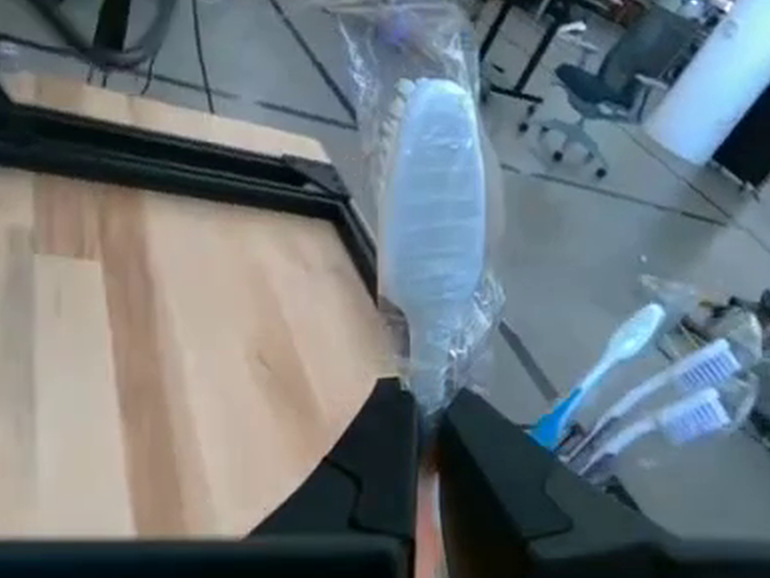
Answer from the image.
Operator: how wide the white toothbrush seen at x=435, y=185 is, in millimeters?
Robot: Something like 15 millimeters.
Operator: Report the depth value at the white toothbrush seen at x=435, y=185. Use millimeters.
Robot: 95 millimeters from the camera.
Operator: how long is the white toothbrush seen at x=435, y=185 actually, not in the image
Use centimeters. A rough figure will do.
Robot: 5 centimeters end to end.
